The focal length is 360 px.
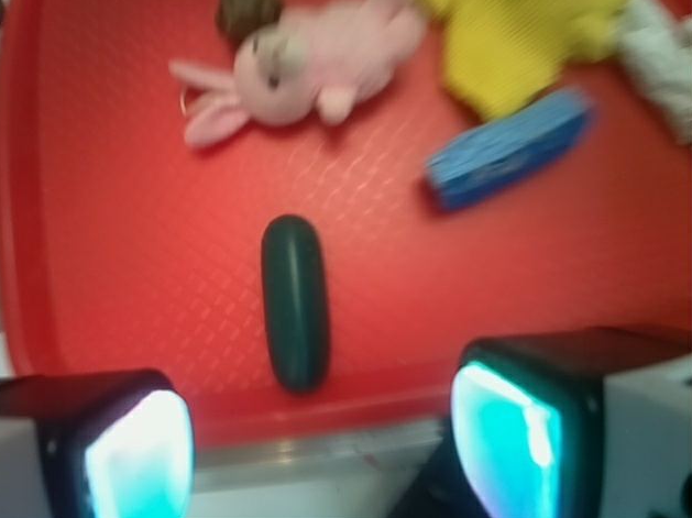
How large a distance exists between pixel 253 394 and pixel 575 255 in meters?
0.15

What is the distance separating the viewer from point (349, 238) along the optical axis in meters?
0.16

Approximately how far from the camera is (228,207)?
16.3 centimetres

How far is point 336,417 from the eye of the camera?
0.439 feet

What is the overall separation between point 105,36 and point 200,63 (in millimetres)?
57

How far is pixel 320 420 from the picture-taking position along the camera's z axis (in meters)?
0.13

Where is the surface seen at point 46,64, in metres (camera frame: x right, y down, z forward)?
(-0.155, -0.102, 0.166)

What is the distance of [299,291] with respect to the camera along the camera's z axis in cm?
13.3

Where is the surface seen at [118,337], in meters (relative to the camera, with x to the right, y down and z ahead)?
(-0.104, 0.036, 0.156)

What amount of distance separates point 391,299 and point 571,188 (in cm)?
9.4

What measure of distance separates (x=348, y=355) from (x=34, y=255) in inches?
5.93

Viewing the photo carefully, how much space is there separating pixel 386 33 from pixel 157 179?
0.12 m

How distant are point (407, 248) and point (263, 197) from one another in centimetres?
6.8

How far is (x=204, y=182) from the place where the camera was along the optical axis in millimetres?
164

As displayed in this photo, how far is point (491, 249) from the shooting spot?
15.9 cm

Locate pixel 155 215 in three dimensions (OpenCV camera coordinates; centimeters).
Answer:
(-8.9, -2.1, 16.3)

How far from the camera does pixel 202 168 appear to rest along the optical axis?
0.539ft

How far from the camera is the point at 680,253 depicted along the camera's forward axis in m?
0.16
